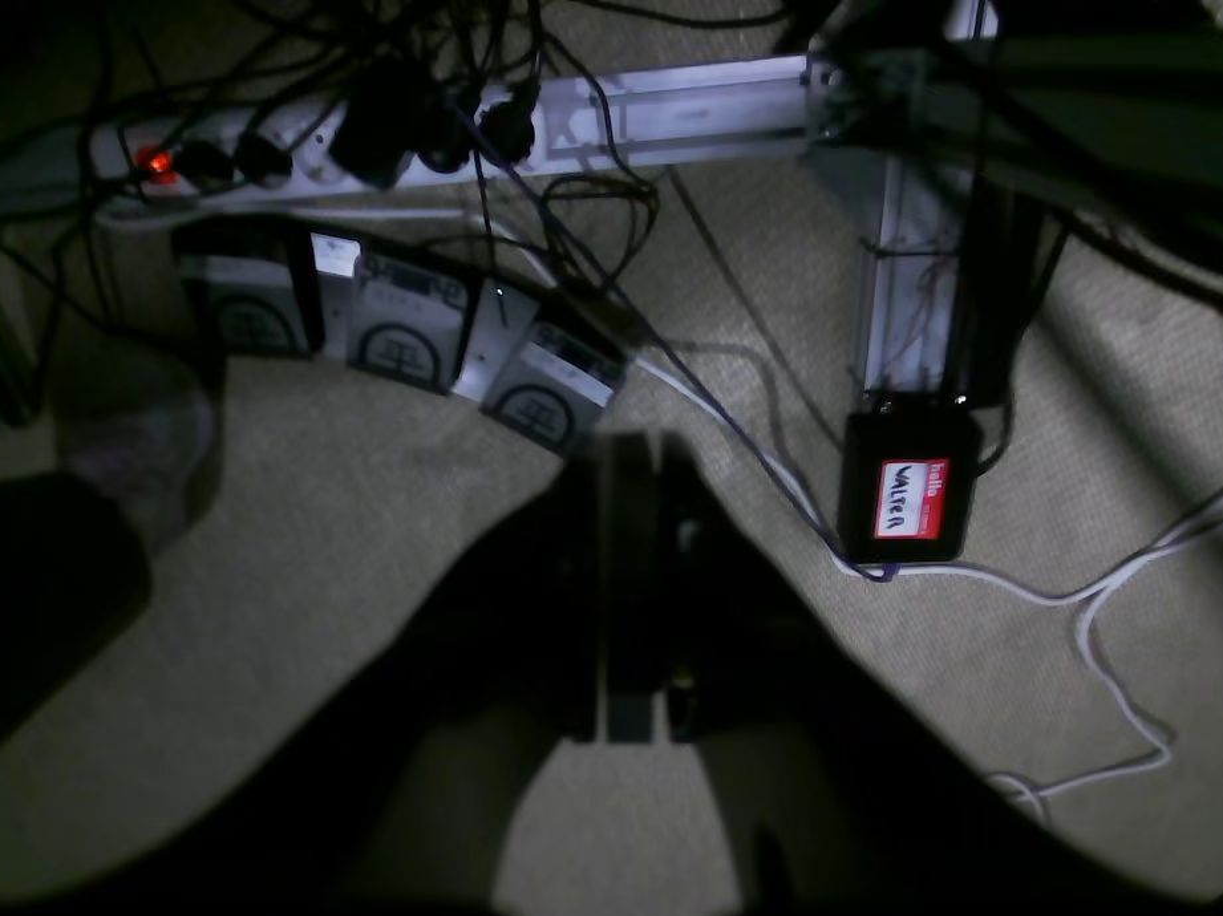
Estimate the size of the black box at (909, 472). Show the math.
Real size ~ 13.6 cm
Edges: (901, 562), (916, 404)
Size in pixels = sqrt((916 - 901)**2 + (562 - 404)**2) = 159 px
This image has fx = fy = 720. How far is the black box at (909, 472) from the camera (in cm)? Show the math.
Depth = focal length * real size / size in pixels = 720 * 13.6 / 159 = 61.6 cm
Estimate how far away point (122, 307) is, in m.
0.60
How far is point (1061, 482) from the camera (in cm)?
70.8
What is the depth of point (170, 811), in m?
1.03
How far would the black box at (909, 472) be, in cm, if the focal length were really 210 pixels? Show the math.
Depth = focal length * real size / size in pixels = 210 * 13.6 / 159 = 18.0 cm
